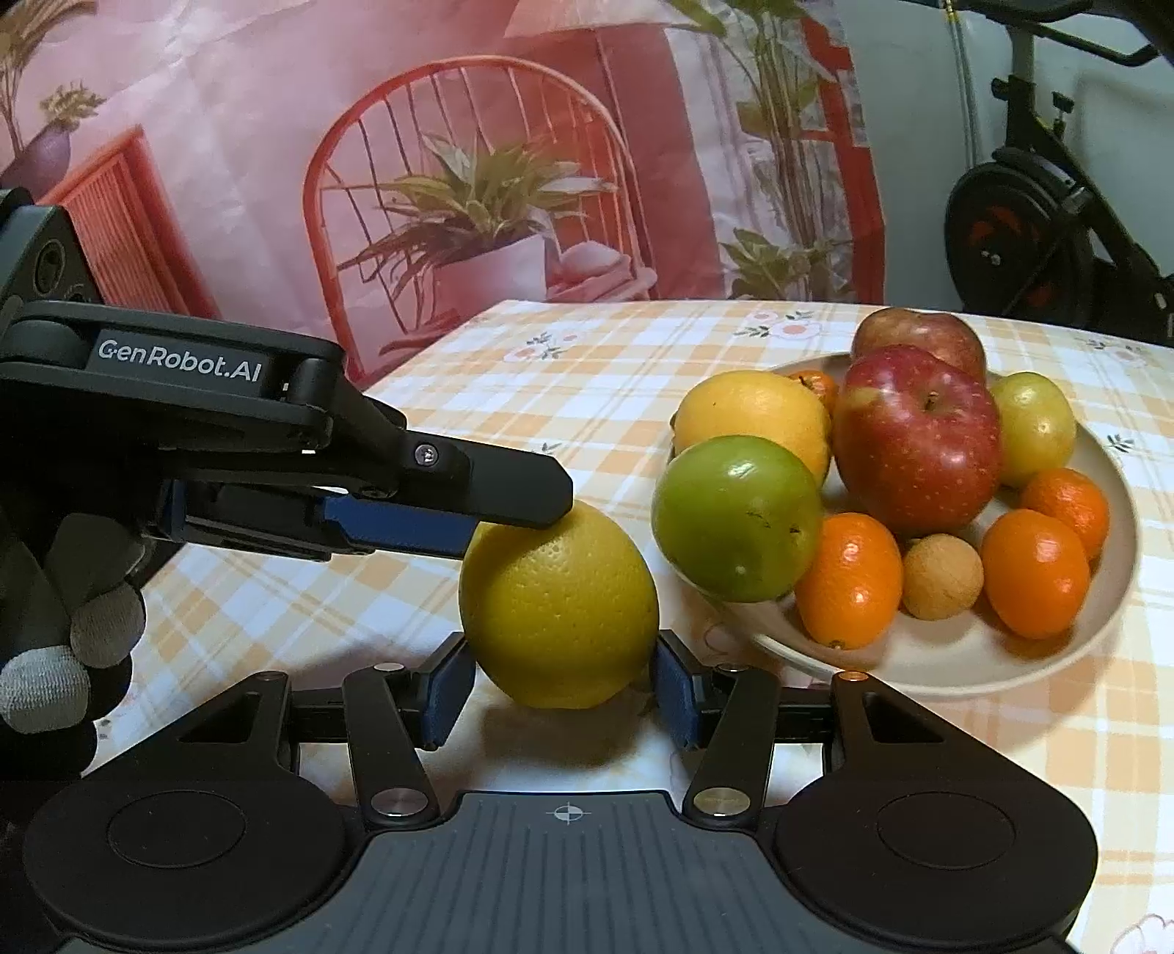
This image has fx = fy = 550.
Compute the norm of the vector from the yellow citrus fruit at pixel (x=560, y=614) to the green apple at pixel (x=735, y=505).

roughly 5.1 centimeters

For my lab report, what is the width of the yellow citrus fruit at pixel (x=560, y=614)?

roughly 4.8 centimeters

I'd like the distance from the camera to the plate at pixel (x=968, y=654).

roughly 13.0 centimeters

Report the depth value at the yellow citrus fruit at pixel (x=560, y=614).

roughly 12.1 centimeters

